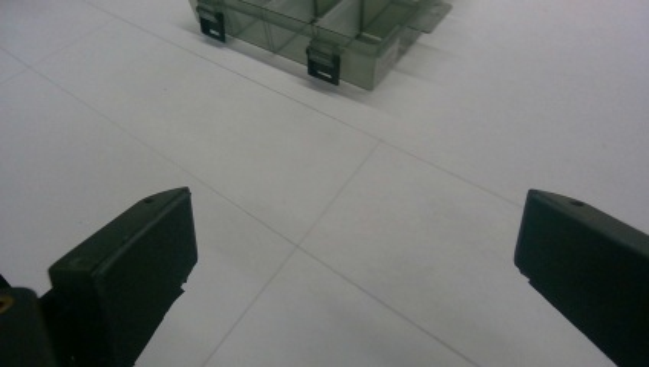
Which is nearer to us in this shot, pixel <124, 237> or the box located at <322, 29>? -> That would be pixel <124, 237>.
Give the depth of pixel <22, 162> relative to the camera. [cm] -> It's 23.4 centimeters away.
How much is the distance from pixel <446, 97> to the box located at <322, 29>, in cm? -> Roughly 10.3 centimeters in a straight line.
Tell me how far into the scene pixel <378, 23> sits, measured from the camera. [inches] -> 11.5 inches or so.
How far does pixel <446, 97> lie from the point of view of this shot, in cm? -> About 24.8 centimeters.
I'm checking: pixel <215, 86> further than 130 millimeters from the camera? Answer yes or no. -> Yes.
